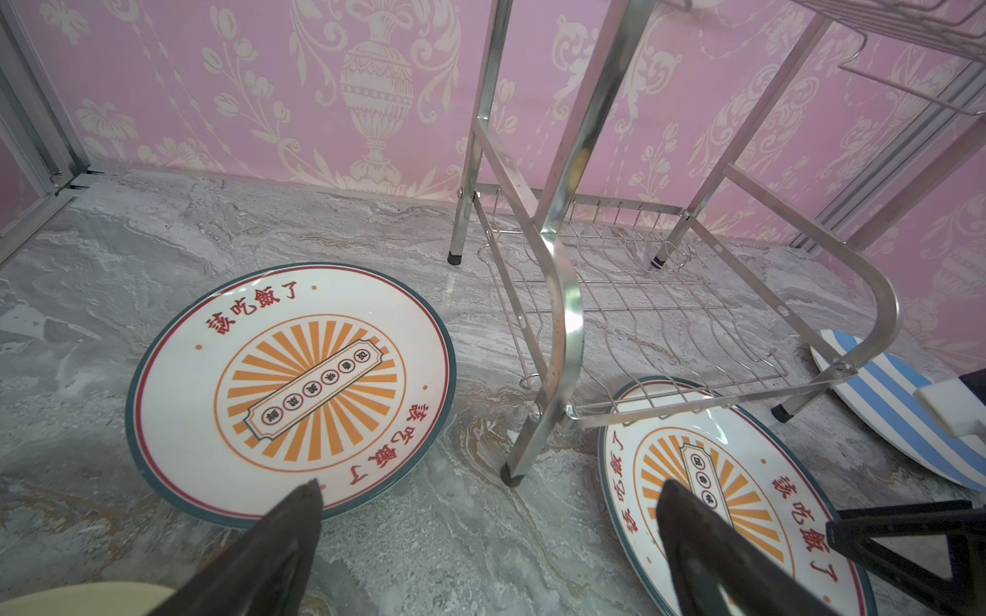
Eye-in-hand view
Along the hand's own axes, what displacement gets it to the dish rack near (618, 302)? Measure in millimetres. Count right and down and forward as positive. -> (160, 105, 321)
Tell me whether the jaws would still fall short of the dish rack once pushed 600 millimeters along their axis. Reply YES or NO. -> NO.
